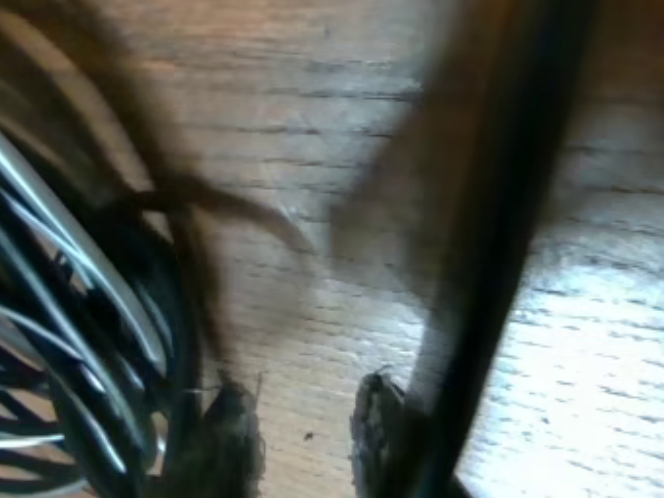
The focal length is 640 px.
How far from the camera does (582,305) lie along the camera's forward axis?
0.093 meters

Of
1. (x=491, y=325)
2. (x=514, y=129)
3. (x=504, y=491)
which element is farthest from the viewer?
(x=504, y=491)

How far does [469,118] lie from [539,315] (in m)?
0.033

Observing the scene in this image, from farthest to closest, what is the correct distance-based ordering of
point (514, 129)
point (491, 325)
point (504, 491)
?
1. point (504, 491)
2. point (491, 325)
3. point (514, 129)

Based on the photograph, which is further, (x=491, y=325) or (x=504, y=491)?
(x=504, y=491)

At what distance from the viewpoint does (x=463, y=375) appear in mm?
111

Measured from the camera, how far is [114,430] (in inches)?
5.00

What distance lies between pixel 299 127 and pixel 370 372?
0.051 metres

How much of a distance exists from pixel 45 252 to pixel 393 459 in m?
0.074

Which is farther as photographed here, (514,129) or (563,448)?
(563,448)

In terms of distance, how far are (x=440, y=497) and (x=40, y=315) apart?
0.081 metres

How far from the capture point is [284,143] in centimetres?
9.6

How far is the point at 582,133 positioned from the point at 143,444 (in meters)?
0.100

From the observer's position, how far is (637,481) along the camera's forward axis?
0.110m

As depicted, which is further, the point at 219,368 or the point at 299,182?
the point at 219,368

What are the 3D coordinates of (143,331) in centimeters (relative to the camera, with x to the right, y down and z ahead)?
(-3.6, 1.5, 12.0)

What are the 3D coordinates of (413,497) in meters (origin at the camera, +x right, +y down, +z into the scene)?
(0.008, 0.025, 0.067)

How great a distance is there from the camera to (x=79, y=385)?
12.1cm

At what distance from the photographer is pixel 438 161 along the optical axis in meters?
0.087

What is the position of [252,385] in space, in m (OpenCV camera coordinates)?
(-0.017, 0.030, 0.139)

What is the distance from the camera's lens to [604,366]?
3.84 inches

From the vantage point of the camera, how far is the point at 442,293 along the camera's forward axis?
102mm

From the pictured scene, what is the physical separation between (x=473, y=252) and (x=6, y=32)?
8.7 centimetres
